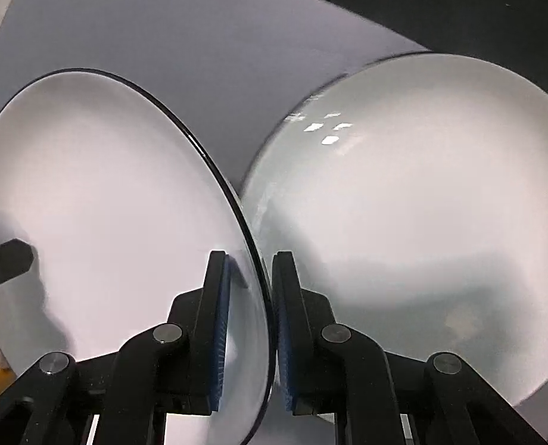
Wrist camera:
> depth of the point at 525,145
11.8 cm.
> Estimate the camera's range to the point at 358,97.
12.4 cm.
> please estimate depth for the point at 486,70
10.5 cm.
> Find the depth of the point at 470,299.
14.3 cm.
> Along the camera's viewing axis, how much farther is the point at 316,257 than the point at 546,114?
4.6 cm.
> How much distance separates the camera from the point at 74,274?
14.3 cm.
